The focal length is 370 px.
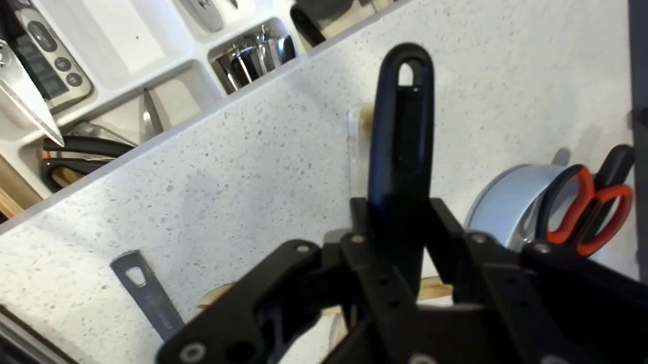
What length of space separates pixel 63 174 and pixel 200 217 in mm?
155

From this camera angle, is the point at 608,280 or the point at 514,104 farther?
the point at 514,104

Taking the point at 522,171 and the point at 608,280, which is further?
the point at 522,171

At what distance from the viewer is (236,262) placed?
12.40 inches

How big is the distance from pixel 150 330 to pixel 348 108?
0.802ft

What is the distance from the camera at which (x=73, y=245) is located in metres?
0.260

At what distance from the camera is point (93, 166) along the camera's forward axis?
34.4cm

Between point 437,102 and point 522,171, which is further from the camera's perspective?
point 522,171

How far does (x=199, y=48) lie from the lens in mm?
354

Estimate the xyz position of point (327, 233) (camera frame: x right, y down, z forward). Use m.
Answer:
(0.001, 0.046, 0.341)

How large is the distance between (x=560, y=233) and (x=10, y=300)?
50.1 cm

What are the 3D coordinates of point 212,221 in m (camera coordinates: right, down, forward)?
(-0.090, 0.030, 0.296)

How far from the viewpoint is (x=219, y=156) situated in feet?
0.929

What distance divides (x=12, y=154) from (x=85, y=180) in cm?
11.6

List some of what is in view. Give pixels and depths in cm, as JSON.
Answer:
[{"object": "potato peeler", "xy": [399, 147], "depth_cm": 15.6}]

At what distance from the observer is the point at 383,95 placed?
0.155 metres

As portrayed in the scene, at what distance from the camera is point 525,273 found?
0.333ft

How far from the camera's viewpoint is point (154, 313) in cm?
29.6
